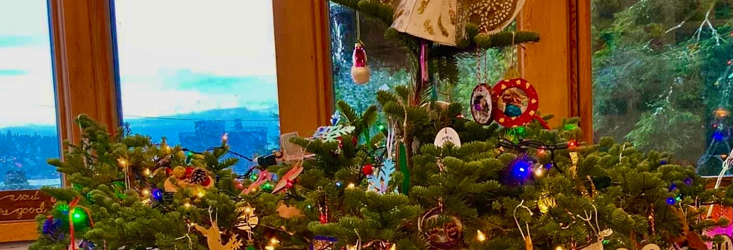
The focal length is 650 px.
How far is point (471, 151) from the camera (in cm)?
97.1
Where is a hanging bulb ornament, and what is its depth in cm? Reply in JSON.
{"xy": [359, 59], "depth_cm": 119.0}
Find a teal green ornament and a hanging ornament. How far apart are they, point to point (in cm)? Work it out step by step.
Teal green ornament: pixel (404, 168), depth ~ 102.3 cm
Hanging ornament: pixel (515, 99), depth ~ 102.6 cm
Difference in the image plane ~ 20.7 cm
Depth difference = 102.6 - 102.3 = 0.3 cm
Distance = sqrt(difference in the image plane**2 + depth difference**2) = sqrt(20.7**2 + 0.3**2) = 20.7 cm
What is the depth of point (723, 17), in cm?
177.4
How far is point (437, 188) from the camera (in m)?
0.932
